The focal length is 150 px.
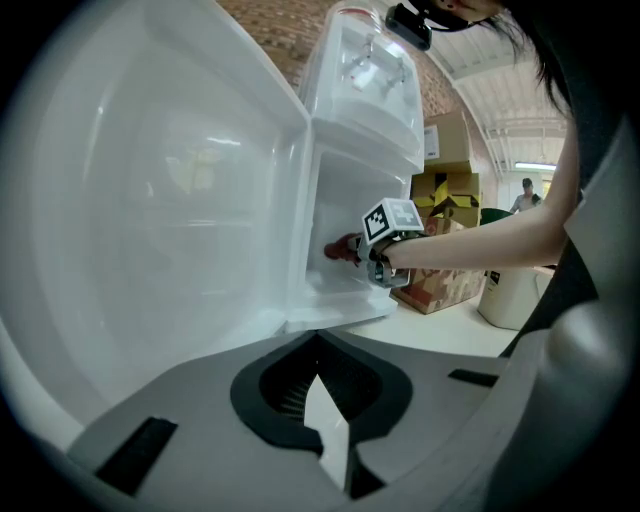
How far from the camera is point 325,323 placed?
29.3 centimetres

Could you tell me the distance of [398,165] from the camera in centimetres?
30.1

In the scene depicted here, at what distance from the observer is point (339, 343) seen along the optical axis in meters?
0.08

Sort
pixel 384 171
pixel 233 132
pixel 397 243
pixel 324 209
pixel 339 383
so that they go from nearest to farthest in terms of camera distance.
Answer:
pixel 339 383, pixel 233 132, pixel 397 243, pixel 384 171, pixel 324 209

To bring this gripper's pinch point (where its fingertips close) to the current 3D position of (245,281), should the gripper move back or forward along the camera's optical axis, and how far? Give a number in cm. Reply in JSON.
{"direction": "forward", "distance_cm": 8.6}

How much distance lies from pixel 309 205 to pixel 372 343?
9.12 inches

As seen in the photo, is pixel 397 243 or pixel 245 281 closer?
pixel 245 281

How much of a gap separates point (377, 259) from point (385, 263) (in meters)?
0.02

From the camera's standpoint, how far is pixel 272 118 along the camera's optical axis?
0.15 m

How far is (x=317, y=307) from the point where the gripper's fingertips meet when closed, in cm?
21.6

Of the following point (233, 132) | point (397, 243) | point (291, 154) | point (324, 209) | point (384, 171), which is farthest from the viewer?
point (324, 209)

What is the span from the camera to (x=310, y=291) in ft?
1.10

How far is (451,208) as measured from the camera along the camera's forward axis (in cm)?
48.7

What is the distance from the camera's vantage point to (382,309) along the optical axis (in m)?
0.36

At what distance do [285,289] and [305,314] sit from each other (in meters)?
0.08

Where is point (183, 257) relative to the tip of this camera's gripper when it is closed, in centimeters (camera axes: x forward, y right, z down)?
(0.4, -13.6, -5.1)

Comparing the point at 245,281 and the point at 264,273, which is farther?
the point at 264,273

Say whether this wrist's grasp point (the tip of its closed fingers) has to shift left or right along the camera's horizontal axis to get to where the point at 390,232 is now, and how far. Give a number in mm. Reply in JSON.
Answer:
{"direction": "right", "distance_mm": 106}

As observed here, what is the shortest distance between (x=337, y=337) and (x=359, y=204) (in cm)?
45.8

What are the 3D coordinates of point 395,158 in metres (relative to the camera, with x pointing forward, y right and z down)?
(0.279, 0.167, -0.214)

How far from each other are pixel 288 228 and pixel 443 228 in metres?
0.45

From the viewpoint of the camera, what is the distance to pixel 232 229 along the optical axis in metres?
0.16

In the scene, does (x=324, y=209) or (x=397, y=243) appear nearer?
(x=397, y=243)

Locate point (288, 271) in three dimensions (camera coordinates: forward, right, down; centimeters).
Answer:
(24.0, -5.1, 2.6)

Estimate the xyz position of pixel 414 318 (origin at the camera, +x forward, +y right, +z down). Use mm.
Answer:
(396, 287, 192)

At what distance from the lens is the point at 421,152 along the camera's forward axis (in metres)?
0.29

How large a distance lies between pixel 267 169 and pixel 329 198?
28.7cm
